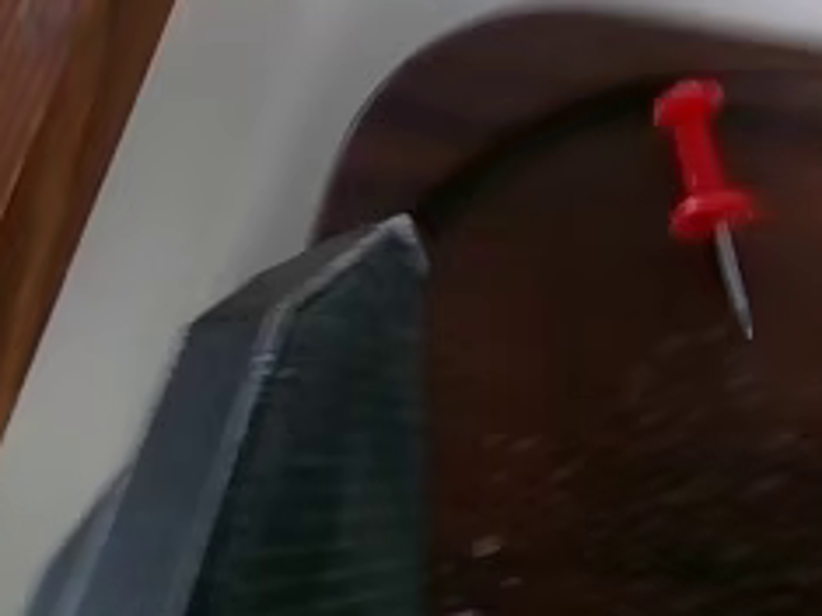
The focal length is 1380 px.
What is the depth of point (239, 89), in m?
0.144
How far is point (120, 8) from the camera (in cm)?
14.2
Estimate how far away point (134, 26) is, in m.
0.144
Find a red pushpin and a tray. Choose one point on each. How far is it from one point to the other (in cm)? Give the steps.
Red pushpin: pixel (701, 183), depth ≈ 13.7 cm
Tray: pixel (760, 509), depth ≈ 12.4 cm
Gap across the image ≈ 2.9 cm
Depth gap = 13.7 - 12.4 = 1.3 cm
Straight-line distance = √(gap across the image² + depth gap²) = √(2.9² + 1.3²) = 3.2 cm
